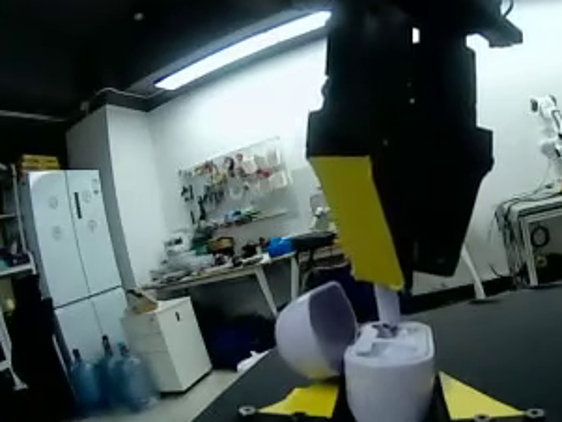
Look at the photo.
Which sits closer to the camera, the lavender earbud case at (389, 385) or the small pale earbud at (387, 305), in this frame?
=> The lavender earbud case.
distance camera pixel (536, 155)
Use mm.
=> Approx. 2455 mm.
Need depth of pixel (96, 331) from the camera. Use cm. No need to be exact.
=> Approx. 298 cm.
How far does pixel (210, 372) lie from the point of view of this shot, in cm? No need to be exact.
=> Approx. 292 cm.
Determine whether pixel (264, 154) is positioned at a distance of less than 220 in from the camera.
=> Yes.
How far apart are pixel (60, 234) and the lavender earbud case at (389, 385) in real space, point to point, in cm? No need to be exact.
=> Approx. 346 cm.
